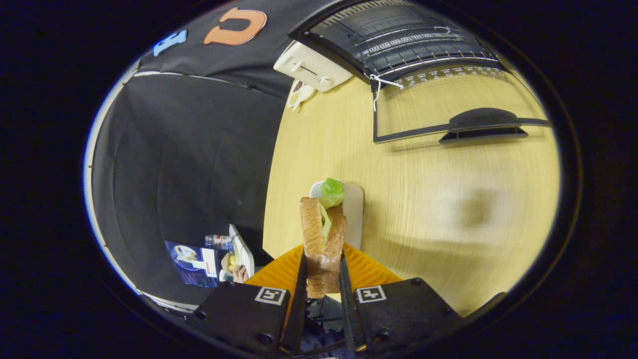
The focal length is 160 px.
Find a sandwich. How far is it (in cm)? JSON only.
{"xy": [326, 247], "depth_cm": 11.3}
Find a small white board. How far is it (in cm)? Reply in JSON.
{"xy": [353, 192], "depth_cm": 19.7}
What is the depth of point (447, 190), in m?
0.131
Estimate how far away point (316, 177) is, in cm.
29.9
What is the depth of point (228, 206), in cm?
80.4
